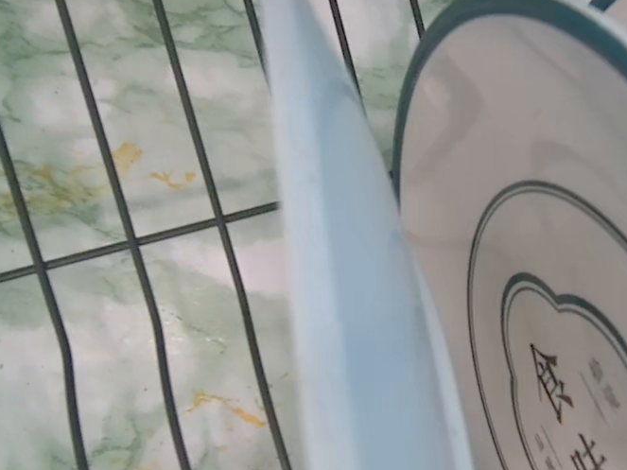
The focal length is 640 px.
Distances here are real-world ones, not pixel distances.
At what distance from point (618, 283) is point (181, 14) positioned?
0.577ft

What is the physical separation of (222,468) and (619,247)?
16.3 centimetres

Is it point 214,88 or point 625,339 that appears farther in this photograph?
point 214,88

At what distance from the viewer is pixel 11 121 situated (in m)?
0.231

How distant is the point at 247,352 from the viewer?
0.745 feet

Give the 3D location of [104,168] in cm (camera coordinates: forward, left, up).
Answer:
(23.0, 6.5, 1.9)

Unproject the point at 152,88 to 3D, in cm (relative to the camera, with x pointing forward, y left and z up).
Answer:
(23.3, 5.0, 4.4)

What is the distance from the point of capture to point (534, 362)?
0.151 m

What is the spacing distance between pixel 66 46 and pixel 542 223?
171 mm

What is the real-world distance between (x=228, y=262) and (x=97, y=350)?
5.0 centimetres

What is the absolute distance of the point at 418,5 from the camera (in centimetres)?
23.8

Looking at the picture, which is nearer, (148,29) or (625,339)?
(625,339)

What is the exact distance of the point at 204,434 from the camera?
0.224m

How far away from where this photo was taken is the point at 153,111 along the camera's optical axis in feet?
0.762

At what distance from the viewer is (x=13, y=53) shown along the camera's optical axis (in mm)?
233

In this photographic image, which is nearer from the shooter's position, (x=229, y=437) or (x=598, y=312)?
(x=598, y=312)

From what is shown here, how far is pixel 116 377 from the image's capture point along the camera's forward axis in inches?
8.84

